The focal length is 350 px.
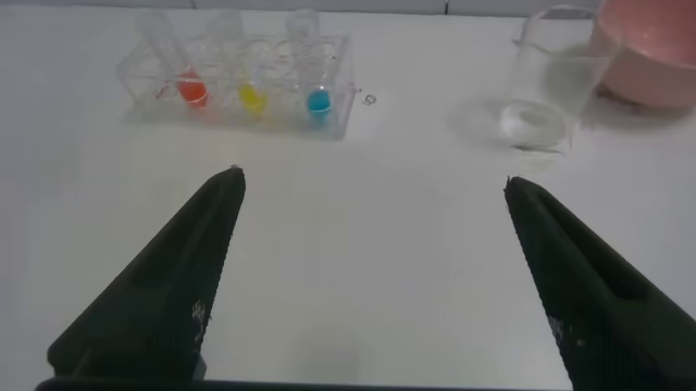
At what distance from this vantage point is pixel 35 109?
464 mm

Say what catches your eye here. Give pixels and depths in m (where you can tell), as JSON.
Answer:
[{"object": "beaker", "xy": [549, 89]}, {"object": "blue tube", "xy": [317, 100], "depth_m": 0.365}, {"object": "red tube", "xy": [191, 88], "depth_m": 0.396}]

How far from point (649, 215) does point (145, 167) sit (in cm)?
49.5

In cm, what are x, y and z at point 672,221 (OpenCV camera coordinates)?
(28.1, 1.9, 30.0)

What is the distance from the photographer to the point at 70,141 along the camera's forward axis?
0.422m

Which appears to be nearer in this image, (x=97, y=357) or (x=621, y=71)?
(x=97, y=357)

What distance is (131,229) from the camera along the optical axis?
342 millimetres

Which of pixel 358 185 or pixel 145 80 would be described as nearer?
pixel 358 185

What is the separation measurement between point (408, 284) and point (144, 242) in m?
0.248

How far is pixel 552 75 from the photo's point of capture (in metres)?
0.303

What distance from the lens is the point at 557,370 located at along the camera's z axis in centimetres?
24.5

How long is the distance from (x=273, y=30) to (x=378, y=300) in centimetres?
43.0

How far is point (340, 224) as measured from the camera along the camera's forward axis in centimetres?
32.5

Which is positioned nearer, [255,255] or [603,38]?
[255,255]

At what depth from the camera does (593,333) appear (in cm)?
7.7

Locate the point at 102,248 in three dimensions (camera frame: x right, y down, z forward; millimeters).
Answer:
(-231, 46, 332)

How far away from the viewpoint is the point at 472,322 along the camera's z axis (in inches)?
10.55

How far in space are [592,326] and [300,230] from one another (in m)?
0.265
